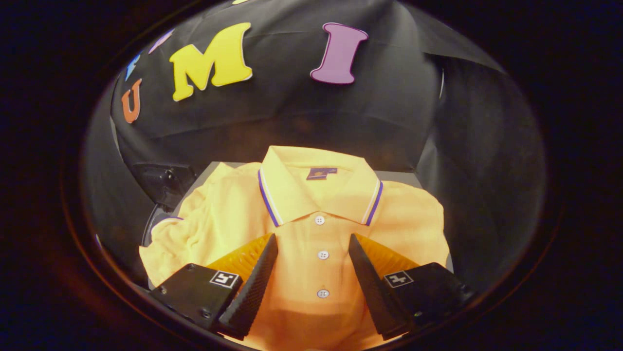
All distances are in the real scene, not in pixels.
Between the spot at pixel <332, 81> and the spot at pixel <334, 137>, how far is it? About 0.241 m
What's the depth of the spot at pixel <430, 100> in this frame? About 0.375 m
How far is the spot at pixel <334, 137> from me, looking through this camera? About 0.568 m
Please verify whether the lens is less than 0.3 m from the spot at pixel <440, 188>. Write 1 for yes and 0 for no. 0
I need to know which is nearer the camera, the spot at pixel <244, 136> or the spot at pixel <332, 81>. The spot at pixel <332, 81>
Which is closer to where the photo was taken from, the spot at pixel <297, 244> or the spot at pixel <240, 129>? The spot at pixel <297, 244>
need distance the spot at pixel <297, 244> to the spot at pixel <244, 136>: About 0.553 m
